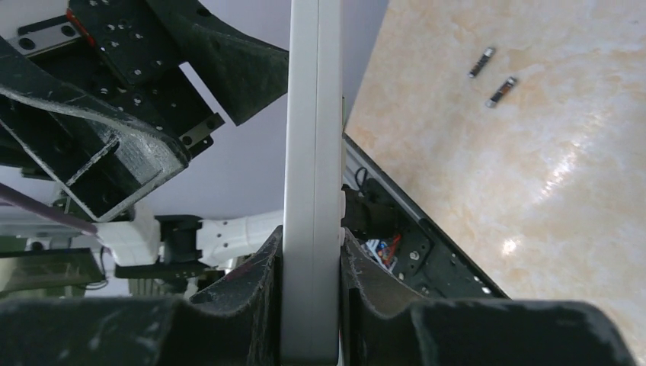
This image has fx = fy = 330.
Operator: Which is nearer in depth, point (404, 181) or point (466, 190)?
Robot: Point (466, 190).
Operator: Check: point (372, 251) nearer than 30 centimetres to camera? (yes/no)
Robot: No.
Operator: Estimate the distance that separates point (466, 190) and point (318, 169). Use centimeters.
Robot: Approximately 39.7 centimetres.
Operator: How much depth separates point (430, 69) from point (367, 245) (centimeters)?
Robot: Approximately 12.1 centimetres.
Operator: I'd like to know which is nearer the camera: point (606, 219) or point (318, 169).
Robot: Point (318, 169).
